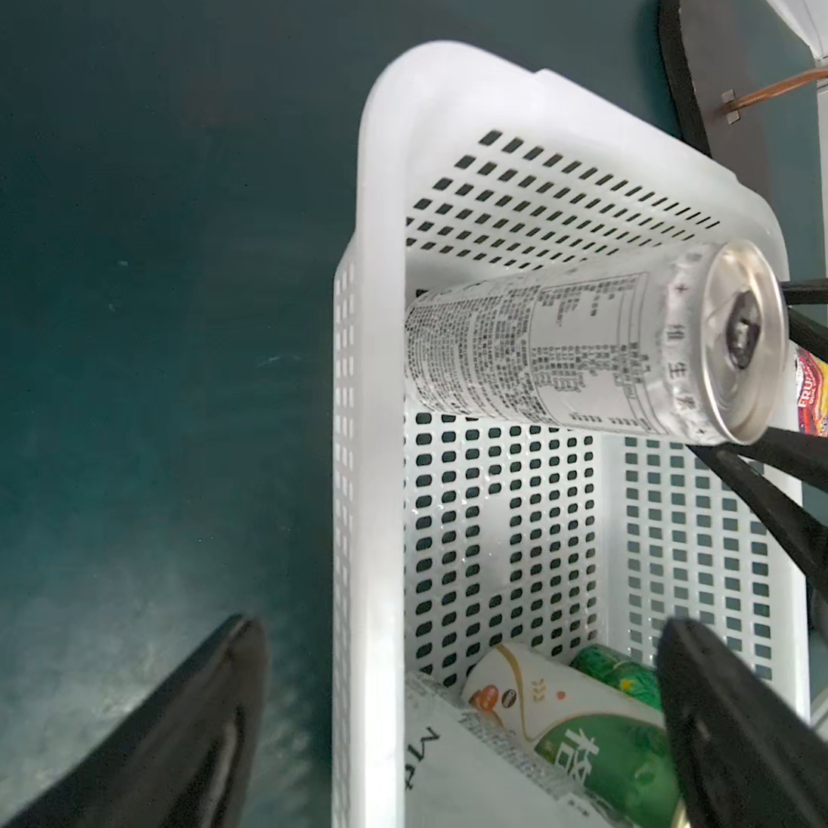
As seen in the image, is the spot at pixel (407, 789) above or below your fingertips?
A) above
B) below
B
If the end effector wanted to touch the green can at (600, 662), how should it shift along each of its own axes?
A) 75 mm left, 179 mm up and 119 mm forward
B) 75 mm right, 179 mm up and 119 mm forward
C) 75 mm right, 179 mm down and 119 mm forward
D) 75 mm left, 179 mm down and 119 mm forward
C
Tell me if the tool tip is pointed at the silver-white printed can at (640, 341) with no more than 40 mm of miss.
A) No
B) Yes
A
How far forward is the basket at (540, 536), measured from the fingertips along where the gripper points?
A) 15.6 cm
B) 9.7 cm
A
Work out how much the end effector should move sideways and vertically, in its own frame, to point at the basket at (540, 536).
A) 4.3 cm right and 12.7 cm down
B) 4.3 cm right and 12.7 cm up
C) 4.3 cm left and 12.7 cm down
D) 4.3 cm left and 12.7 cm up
A
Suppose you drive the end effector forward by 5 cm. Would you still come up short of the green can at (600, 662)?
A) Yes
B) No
A
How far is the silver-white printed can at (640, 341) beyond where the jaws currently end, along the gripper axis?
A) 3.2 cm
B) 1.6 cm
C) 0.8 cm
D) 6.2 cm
D
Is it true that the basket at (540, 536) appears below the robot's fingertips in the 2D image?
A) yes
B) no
B
